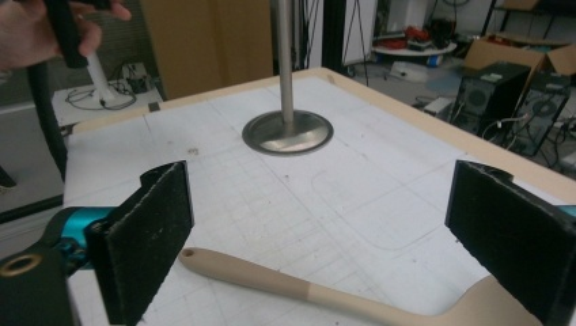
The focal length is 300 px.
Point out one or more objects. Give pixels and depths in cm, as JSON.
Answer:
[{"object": "handle", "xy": [271, 281], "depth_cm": 25.2}]

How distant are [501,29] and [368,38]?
141.0cm

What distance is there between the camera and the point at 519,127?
1.424 meters

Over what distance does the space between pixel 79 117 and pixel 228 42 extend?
3.395 feet

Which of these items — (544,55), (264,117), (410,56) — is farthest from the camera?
(410,56)

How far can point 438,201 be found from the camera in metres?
0.340

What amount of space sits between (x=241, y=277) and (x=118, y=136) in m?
0.366

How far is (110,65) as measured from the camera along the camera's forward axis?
229.8 centimetres

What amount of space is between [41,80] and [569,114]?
8.265 feet

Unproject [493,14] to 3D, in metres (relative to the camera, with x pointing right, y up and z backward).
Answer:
(1.973, 1.421, -2.804)

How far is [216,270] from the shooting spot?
0.860 feet

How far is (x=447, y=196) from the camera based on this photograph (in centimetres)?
34.8

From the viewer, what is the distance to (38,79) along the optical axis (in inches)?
16.12

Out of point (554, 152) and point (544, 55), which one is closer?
point (554, 152)

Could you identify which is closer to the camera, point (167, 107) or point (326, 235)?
point (326, 235)

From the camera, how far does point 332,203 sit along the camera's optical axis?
1.129 ft

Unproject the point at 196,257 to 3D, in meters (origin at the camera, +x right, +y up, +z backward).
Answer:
(-0.084, -0.087, -0.271)

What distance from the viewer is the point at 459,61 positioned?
280.8cm
